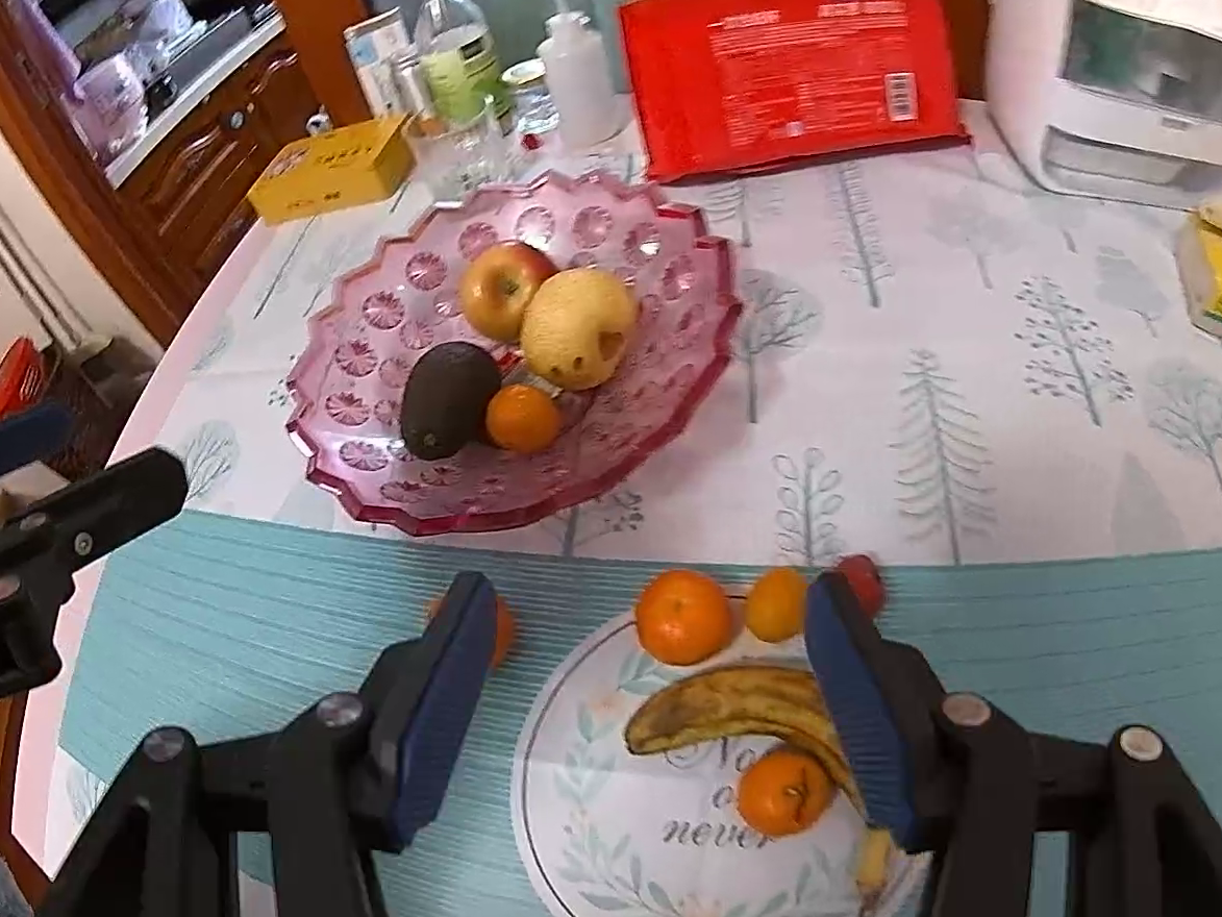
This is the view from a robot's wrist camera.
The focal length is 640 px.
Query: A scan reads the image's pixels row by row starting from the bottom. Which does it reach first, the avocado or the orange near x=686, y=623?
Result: the orange
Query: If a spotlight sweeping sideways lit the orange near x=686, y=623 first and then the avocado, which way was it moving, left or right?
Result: left
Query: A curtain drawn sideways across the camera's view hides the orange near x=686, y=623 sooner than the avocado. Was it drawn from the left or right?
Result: right
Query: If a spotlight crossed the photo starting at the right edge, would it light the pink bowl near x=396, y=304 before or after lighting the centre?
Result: after
